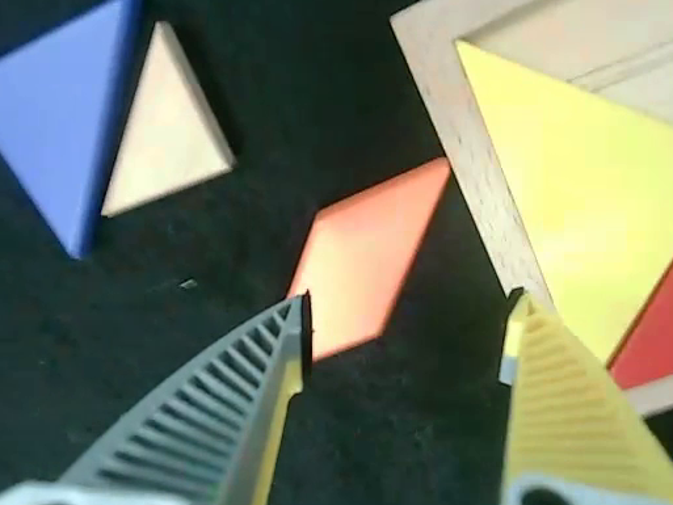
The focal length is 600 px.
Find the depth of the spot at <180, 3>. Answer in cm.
12.9 centimeters.
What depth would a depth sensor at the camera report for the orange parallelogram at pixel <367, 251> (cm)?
15.1 centimeters.
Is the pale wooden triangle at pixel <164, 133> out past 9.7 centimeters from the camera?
Yes.
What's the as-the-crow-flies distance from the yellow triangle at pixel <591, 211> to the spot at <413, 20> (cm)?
6.2 centimeters.
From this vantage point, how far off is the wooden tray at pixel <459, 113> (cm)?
13.3 centimeters.
